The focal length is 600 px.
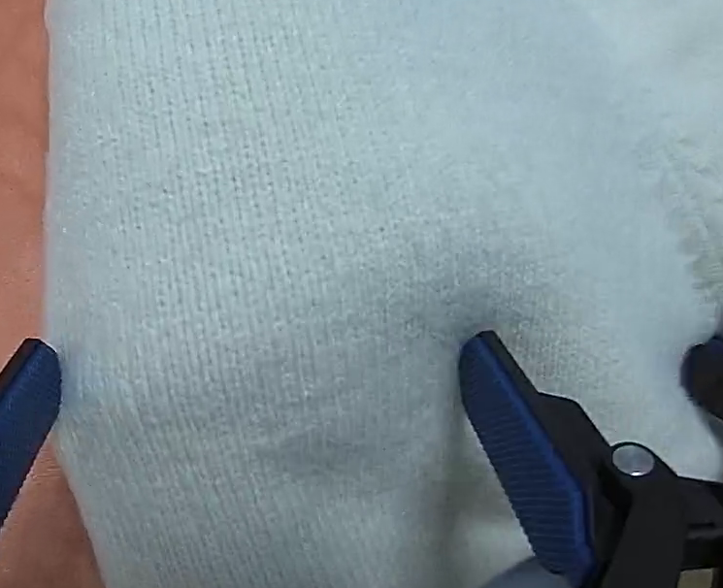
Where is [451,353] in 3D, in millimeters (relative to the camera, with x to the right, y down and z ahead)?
(21, 14, 136)

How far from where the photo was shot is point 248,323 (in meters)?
0.115

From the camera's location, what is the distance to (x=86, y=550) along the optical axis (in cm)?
14.8

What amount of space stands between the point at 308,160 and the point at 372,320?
36 millimetres

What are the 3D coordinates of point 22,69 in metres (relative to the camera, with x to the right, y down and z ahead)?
(-0.115, -0.075, 0.171)

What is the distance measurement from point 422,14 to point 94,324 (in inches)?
4.38

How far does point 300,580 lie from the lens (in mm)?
119

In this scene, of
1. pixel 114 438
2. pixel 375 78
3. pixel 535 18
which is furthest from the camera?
pixel 535 18

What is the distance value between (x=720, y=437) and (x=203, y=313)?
184mm

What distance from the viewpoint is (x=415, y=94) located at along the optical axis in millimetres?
137

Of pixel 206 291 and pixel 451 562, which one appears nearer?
pixel 206 291

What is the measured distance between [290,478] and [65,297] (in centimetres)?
6.1

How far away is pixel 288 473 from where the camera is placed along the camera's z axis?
0.120 metres

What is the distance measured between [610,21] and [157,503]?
20.3 centimetres

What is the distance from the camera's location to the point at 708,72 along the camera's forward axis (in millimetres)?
194

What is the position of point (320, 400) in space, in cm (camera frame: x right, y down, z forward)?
(-0.8, 2.2, 12.1)

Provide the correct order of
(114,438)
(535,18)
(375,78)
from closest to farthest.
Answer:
(114,438)
(375,78)
(535,18)

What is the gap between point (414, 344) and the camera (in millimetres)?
130

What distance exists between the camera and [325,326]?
0.396 feet

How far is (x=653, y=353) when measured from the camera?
17.1cm

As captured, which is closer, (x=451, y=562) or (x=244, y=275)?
(x=244, y=275)

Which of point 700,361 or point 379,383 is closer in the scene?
point 379,383

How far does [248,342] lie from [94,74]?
0.070 meters
